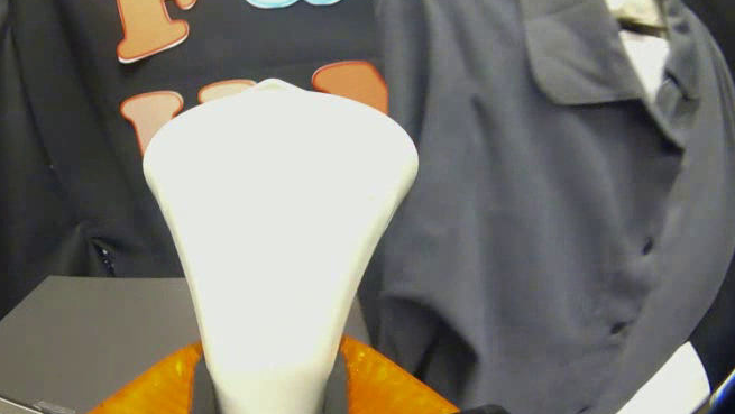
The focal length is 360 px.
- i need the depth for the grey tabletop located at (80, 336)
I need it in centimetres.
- 35.1 centimetres.
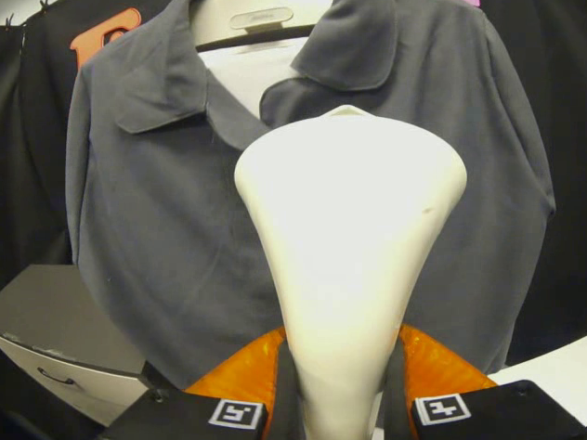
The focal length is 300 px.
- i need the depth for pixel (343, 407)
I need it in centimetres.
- 10.4 centimetres.
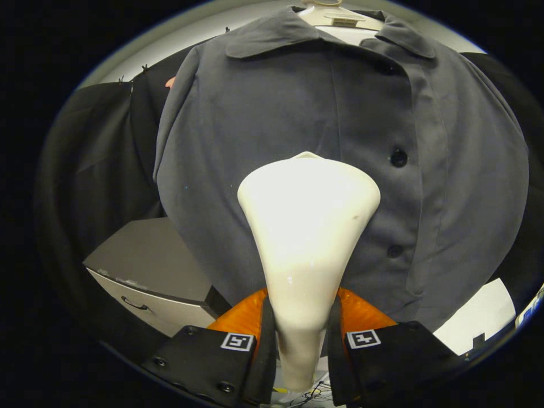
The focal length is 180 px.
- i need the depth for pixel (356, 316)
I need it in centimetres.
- 8.4 centimetres.
